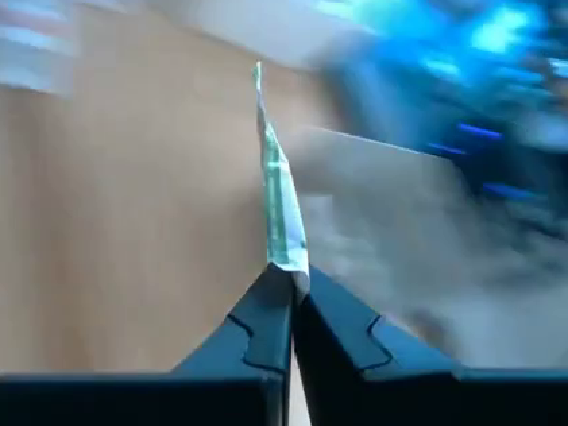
Query: Is the point at column 463, row 282 located more distant from the camera compared to the point at column 136, row 322?
A) No
B) Yes
Result: B
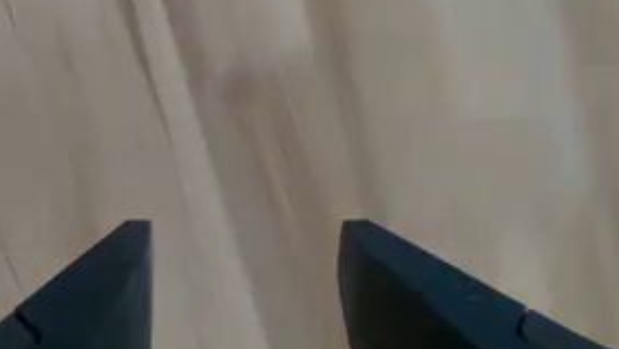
Query: Is the point at column 410, row 133 located more distant from the camera compared to the point at column 3, row 162?
A) Yes
B) No
Result: A
